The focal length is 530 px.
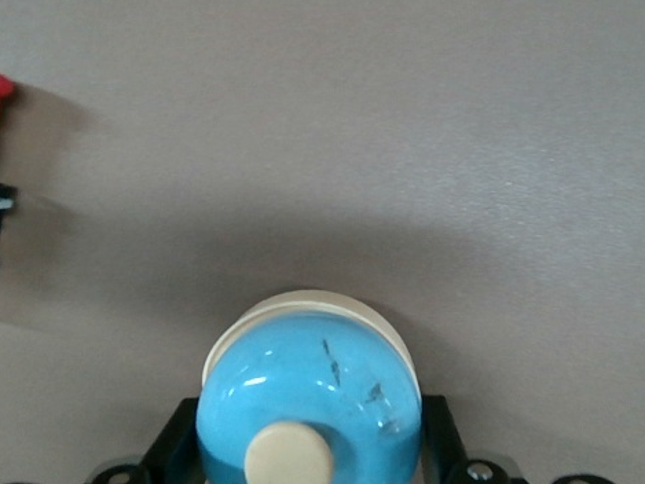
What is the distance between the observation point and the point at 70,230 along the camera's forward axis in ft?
0.589

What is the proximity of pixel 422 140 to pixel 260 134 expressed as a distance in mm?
51

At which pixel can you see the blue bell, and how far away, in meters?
(311, 422), 0.123 meters

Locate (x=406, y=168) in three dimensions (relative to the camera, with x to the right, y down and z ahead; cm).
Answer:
(2.6, -2.3, 16.3)

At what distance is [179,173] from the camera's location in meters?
0.173

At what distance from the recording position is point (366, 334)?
0.135 m

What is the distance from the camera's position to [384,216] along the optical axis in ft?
0.540

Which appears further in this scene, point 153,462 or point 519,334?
point 519,334

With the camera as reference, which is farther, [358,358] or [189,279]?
[189,279]

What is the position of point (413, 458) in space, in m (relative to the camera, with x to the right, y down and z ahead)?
(0.023, 0.054, 0.132)

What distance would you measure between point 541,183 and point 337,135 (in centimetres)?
6.4

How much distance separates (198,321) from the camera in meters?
0.174

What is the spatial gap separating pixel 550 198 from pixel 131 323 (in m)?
0.139

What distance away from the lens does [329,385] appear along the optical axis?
0.125 metres

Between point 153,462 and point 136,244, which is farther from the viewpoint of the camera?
point 136,244

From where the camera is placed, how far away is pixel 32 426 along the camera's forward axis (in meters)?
0.184

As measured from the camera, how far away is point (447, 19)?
0.159 meters

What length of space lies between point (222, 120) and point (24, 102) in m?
0.069
